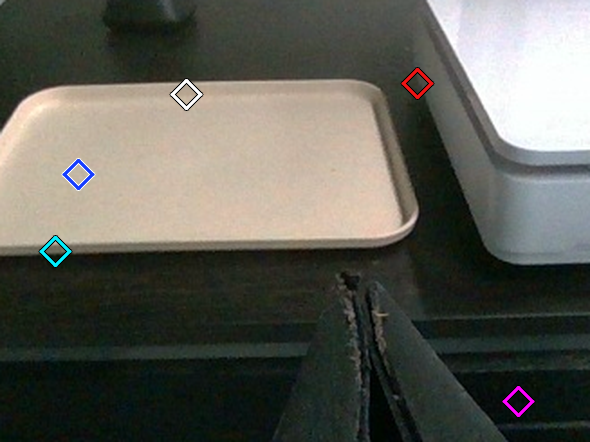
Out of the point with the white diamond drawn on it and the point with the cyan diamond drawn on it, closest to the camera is the point with the cyan diamond drawn on it.
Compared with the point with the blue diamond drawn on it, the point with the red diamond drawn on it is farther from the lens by 10.3 cm.
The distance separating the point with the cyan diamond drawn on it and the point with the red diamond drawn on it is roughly 34.1 cm.
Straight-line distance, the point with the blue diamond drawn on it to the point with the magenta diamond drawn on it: 33.0 cm.
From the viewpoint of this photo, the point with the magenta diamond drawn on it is 42.5 cm away.
